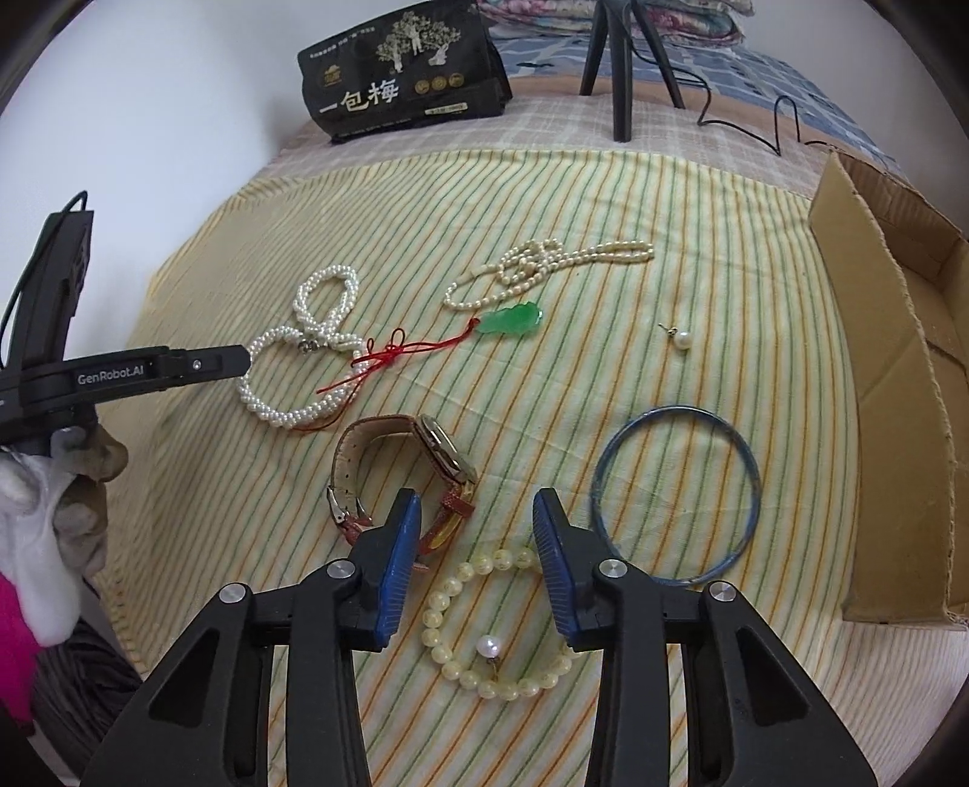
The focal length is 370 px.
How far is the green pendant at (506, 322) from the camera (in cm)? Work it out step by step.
Real span ≈ 3.1 cm
Endpoints: (477, 329), (543, 314)
Span in pixels = √((543 − 477)² + (329 − 314)²) = 68 px
Depth = focal length × real span / span in pixels = 370 × 3.1 / 68 = 16.9 cm
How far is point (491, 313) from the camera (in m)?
0.172
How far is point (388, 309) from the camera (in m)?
0.196
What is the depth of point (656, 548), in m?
0.116
